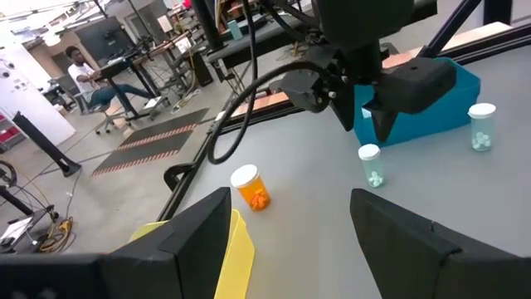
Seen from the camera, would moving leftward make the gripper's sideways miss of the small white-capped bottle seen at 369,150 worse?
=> Yes.
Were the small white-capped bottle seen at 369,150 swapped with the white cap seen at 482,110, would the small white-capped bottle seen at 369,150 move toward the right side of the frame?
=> Yes.
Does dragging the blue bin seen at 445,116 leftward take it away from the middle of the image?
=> No.
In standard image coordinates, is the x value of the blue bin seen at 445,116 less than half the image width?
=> No.
